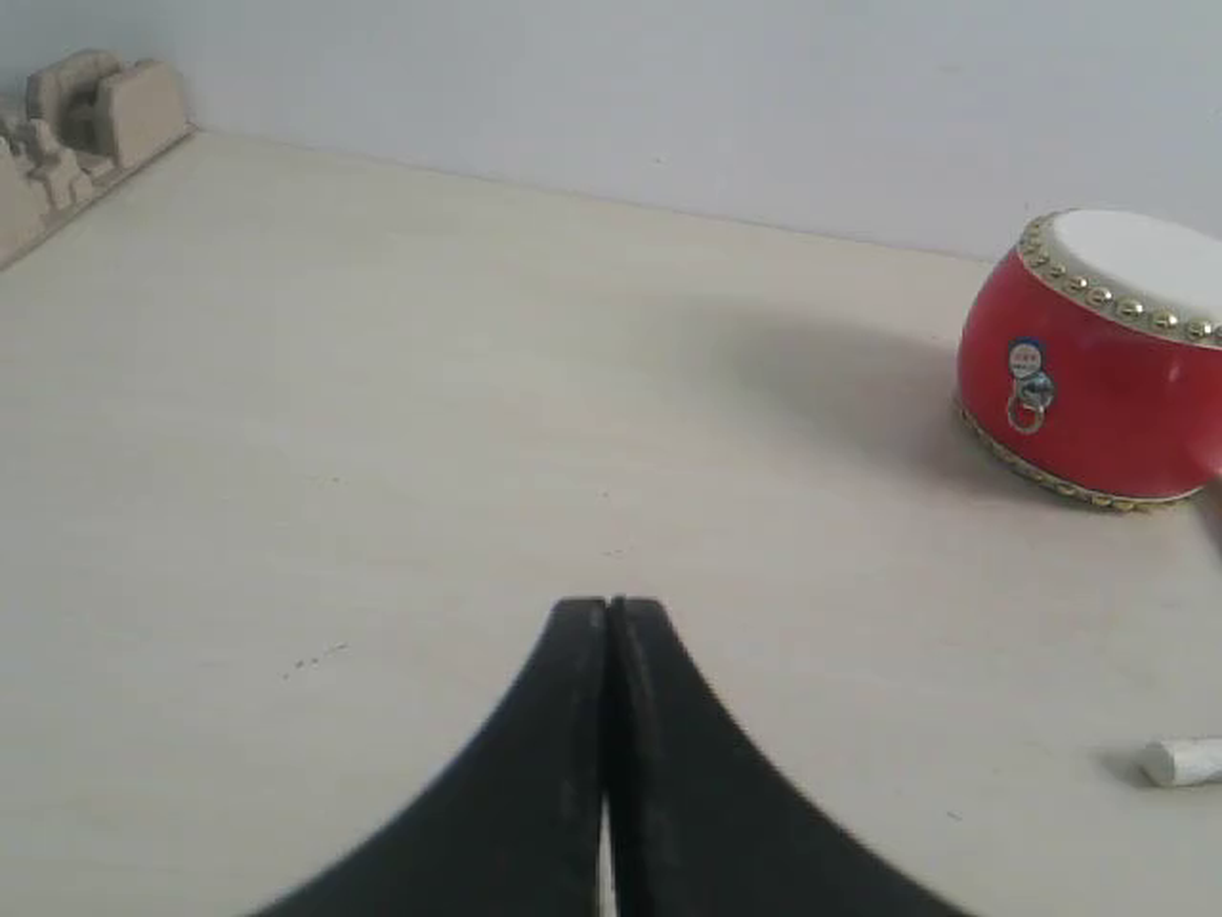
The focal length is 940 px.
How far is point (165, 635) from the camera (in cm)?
32.0
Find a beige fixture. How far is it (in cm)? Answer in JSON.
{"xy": [86, 123], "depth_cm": 60.6}
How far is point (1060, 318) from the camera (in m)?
0.413
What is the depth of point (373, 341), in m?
0.481
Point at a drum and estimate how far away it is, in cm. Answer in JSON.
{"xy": [1102, 363], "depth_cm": 40.3}
